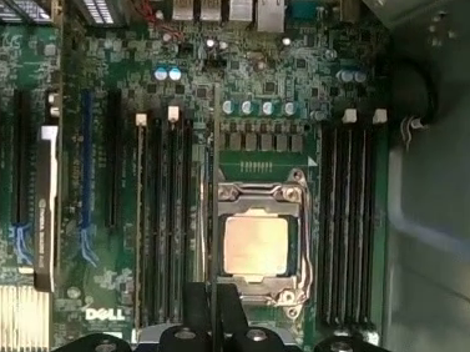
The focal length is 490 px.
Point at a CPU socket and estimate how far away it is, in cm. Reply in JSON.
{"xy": [263, 217], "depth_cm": 32.8}
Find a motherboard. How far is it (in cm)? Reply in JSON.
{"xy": [96, 170], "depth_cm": 33.1}
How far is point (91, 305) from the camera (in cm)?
33.2
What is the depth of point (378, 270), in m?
0.336
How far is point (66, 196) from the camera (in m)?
0.271
